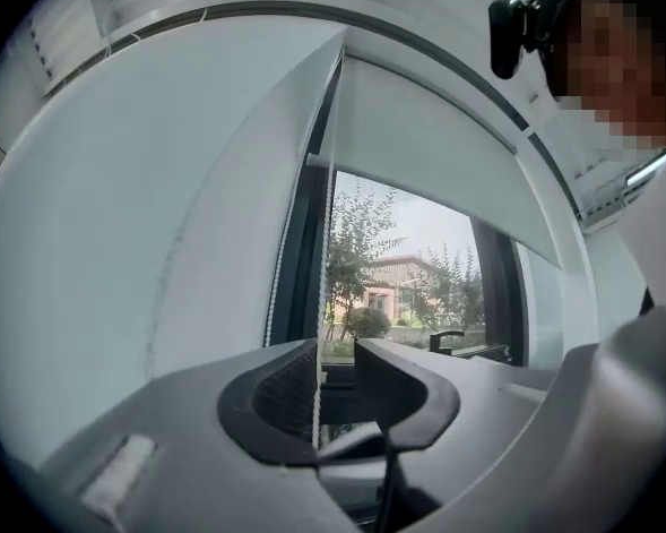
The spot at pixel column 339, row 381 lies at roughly 11.0 inches from the camera.
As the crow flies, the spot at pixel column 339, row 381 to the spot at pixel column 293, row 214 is 12.4 inches.
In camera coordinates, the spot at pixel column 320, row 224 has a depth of 13.6 inches.
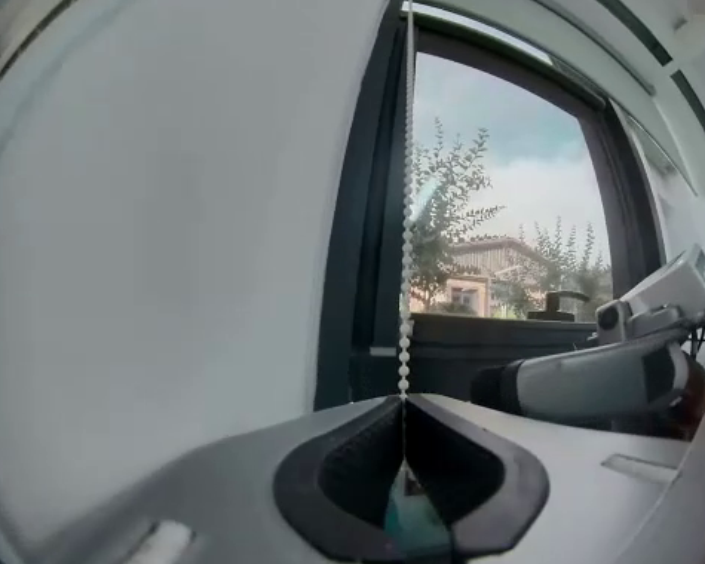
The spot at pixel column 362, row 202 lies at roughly 9.9 inches from the camera.
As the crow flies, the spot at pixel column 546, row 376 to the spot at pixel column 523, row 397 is 0.5 inches.
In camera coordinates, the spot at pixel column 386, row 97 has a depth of 12.0 inches.
